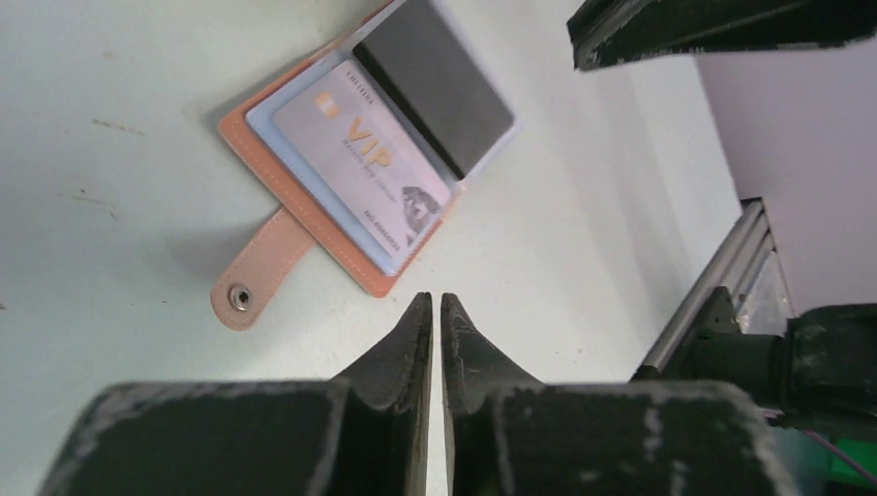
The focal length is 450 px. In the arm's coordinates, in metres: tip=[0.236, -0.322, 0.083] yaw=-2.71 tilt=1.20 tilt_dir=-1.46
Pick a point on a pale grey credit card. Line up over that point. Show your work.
Pale grey credit card: pixel (336, 121)
Spot straight below the gripper: (340, 313)
Offset right in the image ≈ -0.012 m
Offset up in the image ≈ 0.087 m
Image right, in the arm's axes = (cos(yaw), sin(yaw)) = (cos(-2.71), sin(-2.71)) = (-0.908, -0.418)
Image up, in the arm's axes = (-sin(yaw), cos(yaw)) = (0.418, -0.908)
Move = offset right * image right + offset up * image up = -0.012 * (-0.908, -0.418) + 0.087 * (0.418, -0.908) = (0.047, -0.074) m
New position = tip + move = (0.236, -0.322) + (0.047, -0.074) = (0.283, -0.396) m
Distance to move = sqrt(0.047^2 + (-0.074)^2) = 0.088 m
Lined up to begin with (within 0.02 m)? 0.088 >= 0.02, so no
